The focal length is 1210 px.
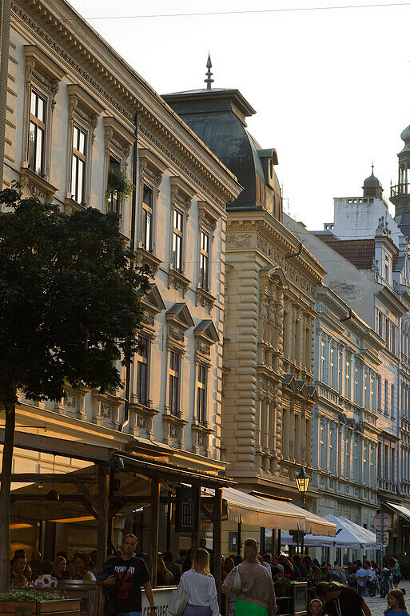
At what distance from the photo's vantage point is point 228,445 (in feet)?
142

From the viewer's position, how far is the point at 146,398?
3155cm

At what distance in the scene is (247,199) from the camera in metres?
44.4

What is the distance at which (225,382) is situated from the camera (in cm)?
4334

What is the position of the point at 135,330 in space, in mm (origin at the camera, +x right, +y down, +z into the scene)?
(-859, 281, 15032)

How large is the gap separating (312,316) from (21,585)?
3676cm

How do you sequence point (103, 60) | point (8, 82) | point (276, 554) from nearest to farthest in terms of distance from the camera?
point (8, 82) < point (103, 60) < point (276, 554)

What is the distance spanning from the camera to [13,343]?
13888 millimetres

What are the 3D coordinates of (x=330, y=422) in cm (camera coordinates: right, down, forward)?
(590, 539, 5706)

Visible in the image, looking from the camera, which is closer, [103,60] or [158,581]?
[158,581]

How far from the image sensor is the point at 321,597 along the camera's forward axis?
47.8 feet

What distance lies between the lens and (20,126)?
24.0 metres

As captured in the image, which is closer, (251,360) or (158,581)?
(158,581)

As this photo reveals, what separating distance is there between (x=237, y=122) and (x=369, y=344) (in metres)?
24.5

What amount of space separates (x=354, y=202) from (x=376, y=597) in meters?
37.7

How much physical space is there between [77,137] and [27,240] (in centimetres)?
1357

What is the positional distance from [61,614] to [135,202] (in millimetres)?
18631

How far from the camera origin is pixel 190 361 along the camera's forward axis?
1409 inches

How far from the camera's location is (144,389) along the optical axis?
31.5m

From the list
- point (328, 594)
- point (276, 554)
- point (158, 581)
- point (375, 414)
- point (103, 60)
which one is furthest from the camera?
point (375, 414)

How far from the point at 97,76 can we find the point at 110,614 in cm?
1652

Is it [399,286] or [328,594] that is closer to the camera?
[328,594]

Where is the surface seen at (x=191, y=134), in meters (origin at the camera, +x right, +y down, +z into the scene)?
(-0.39, -5.00, 34.90)
